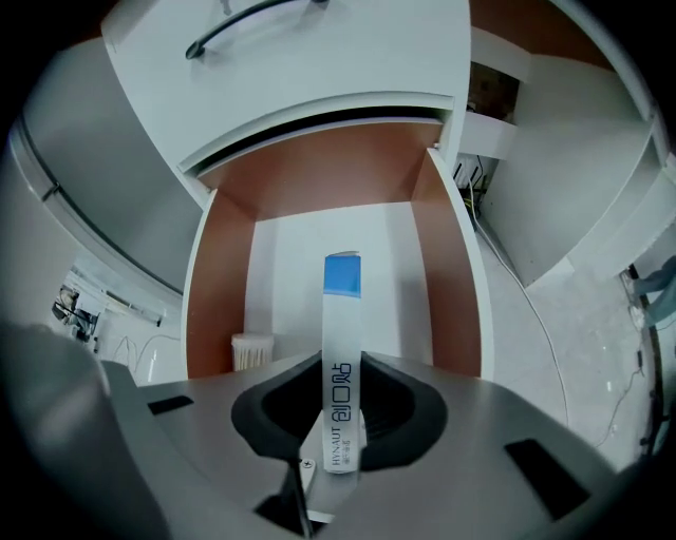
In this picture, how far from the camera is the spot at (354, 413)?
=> 82 millimetres
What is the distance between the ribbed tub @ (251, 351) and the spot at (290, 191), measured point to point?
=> 197 millimetres
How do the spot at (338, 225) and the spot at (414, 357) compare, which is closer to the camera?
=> the spot at (414, 357)
